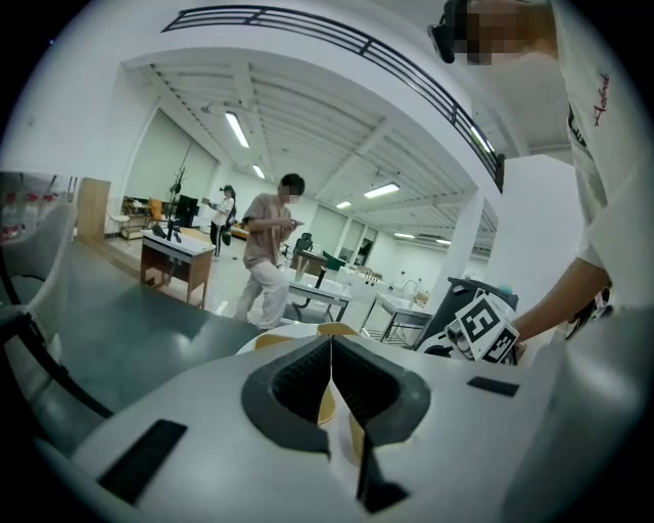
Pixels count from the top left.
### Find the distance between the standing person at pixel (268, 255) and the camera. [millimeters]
~1216mm

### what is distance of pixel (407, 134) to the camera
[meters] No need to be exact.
~1.34m

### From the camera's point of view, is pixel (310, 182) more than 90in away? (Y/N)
Y

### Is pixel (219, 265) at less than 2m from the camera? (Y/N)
N

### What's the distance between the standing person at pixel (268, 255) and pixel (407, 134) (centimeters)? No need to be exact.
~195cm

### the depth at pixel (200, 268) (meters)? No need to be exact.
~1.16m

